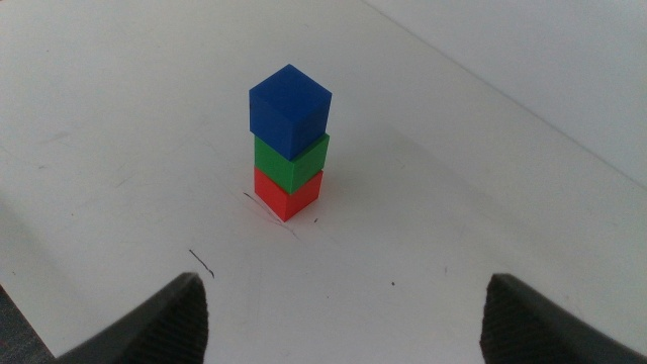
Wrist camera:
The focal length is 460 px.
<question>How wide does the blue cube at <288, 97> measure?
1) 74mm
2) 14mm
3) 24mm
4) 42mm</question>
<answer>1</answer>
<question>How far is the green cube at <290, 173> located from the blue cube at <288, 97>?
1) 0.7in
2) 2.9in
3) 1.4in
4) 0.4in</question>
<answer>2</answer>
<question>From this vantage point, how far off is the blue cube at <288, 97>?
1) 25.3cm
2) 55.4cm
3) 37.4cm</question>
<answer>3</answer>
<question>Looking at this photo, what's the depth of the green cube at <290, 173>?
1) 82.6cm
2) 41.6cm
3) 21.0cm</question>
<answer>2</answer>
